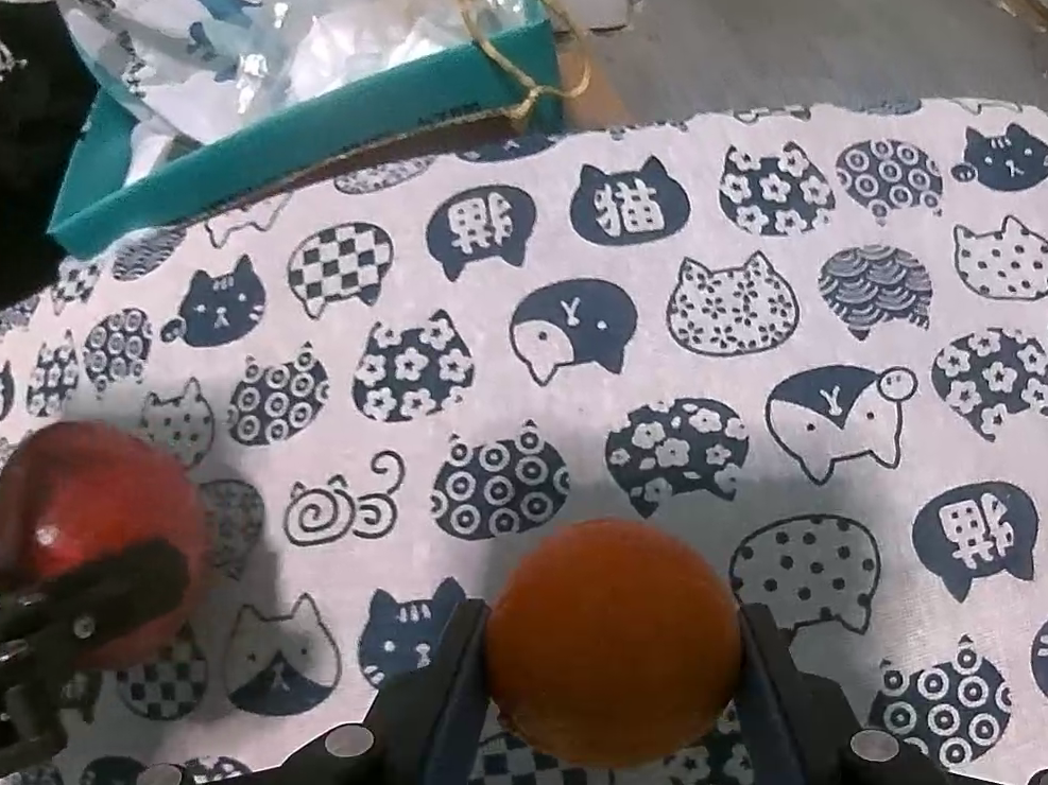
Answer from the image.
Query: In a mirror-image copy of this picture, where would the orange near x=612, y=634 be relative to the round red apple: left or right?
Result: left
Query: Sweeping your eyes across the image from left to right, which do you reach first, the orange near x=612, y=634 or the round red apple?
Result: the round red apple
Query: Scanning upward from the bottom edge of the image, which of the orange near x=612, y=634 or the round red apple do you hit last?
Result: the round red apple
